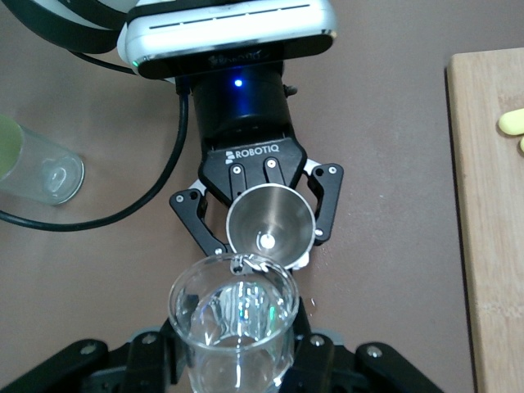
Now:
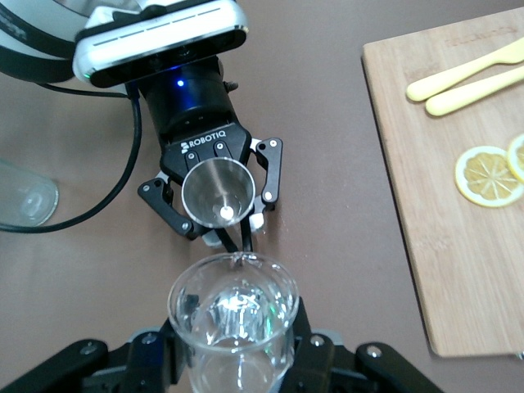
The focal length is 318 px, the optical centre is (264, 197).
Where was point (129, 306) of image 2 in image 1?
[147, 309]
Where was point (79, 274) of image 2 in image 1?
[97, 264]
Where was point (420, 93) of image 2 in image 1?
[516, 126]
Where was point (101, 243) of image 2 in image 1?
[124, 234]
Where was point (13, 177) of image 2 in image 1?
[38, 151]
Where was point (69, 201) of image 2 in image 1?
[94, 181]
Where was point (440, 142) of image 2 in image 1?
out of view
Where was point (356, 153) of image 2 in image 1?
[423, 183]
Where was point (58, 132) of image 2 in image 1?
[89, 101]
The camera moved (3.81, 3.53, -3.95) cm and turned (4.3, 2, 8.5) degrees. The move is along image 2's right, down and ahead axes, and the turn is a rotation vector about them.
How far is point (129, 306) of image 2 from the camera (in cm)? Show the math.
In image 1: (147, 309)
Lens distortion: small
Without the rotation = (147, 309) rotated by (-4.3, -2, -8.5) degrees = (151, 356)
Shift in y = 356 − 306 = 50 px
Pixels from centre = 356 − 197 = 159 px
Depth = (focal length × move down − pixels from centre × move ahead) / shift = (318 × 3.53 − 159 × (-3.95)) / 50 = (1122.54 − (-628.05)) / 50 = 1750.59 / 50 = 35.0 cm
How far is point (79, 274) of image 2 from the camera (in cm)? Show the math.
In image 1: (97, 264)
Lens distortion: small
Without the rotation = (97, 264) rotated by (-4.3, -2, -8.5) degrees = (93, 317)
Shift in y = 317 − 274 = 43 px
Pixels from centre = 317 − 197 = 120 px
Depth = (focal length × move down − pixels from centre × move ahead) / shift = (318 × 3.53 − 120 × (-3.95)) / 43 = (1122.54 − (-474)) / 43 = 1596.54 / 43 = 37.1 cm
